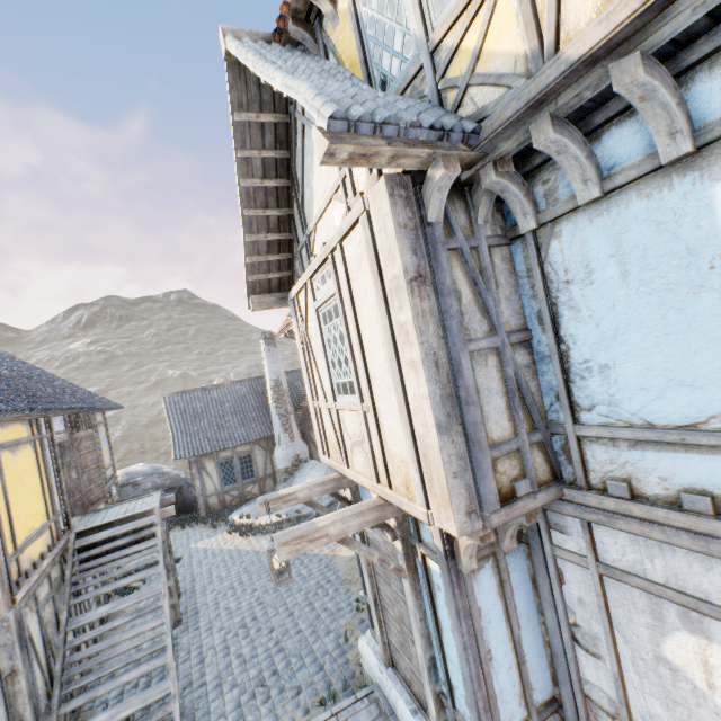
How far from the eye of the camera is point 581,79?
2.19m

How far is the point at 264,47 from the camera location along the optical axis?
4461mm

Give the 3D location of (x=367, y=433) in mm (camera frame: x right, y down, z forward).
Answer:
(85, 841, 4172)

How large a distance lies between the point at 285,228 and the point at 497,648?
635cm

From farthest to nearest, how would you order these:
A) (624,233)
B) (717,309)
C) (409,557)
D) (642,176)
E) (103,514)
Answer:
1. (103,514)
2. (409,557)
3. (624,233)
4. (642,176)
5. (717,309)

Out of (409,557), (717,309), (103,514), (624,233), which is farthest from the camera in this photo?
(103,514)

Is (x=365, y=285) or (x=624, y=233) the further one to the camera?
(x=365, y=285)

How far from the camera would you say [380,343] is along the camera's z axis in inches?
139

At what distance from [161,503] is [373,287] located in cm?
1031

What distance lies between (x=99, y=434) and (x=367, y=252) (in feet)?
49.2

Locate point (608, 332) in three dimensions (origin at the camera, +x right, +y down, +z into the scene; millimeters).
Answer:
(1886, -210, 2736)

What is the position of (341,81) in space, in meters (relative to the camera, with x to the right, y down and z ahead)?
(-0.19, -2.85, 3.68)

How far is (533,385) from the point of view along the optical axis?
10.8 feet

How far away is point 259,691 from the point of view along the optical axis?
666 centimetres

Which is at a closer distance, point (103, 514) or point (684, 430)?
point (684, 430)

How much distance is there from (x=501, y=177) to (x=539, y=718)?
17.0ft

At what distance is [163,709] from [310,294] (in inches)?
288

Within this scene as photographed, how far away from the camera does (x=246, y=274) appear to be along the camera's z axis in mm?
6391

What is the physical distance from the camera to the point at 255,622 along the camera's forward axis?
8.64 meters

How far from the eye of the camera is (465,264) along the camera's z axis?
3109 millimetres

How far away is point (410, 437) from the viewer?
323 centimetres

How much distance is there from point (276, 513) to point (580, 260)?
48.4 feet
